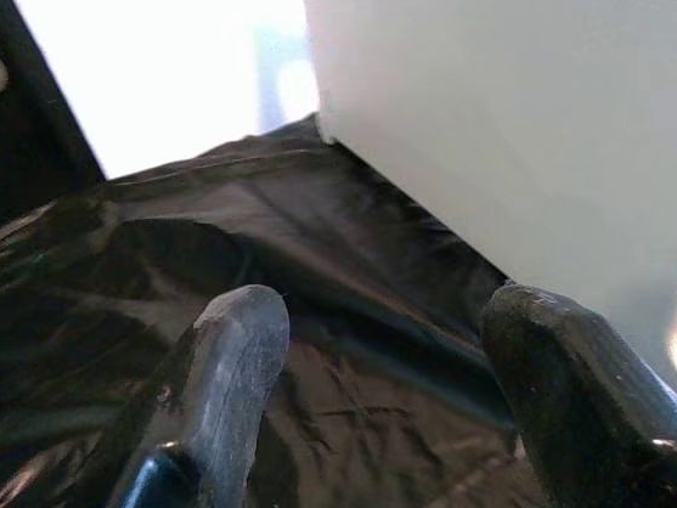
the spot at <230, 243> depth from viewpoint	45 cm
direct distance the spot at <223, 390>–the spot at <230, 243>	39 cm
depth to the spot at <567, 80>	24 cm
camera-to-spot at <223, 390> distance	7 cm
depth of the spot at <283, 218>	50 cm
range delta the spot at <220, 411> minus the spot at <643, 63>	-14 cm
